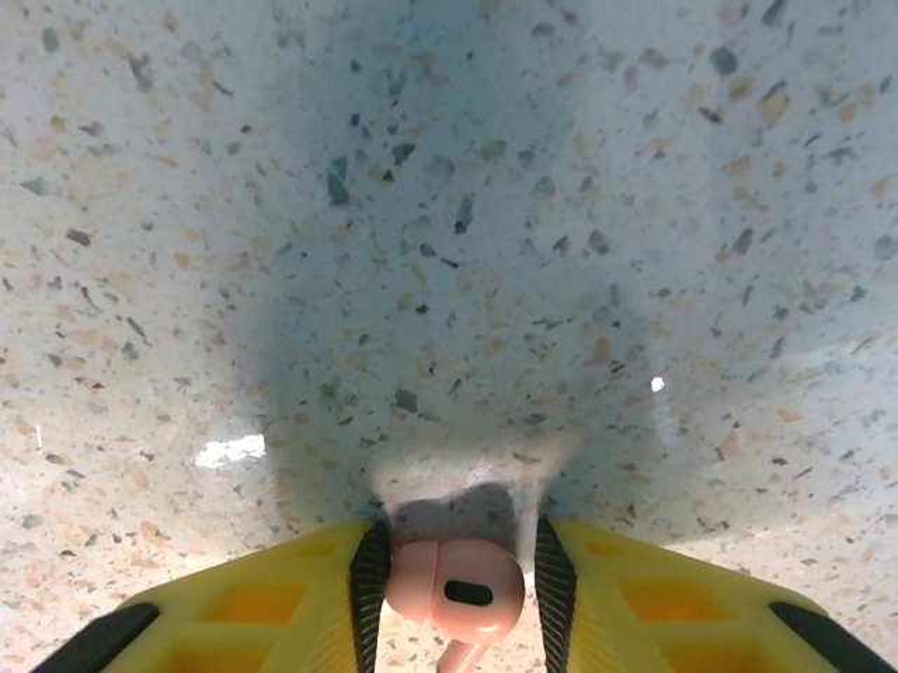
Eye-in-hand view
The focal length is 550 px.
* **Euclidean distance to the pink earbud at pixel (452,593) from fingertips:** 0.8 cm
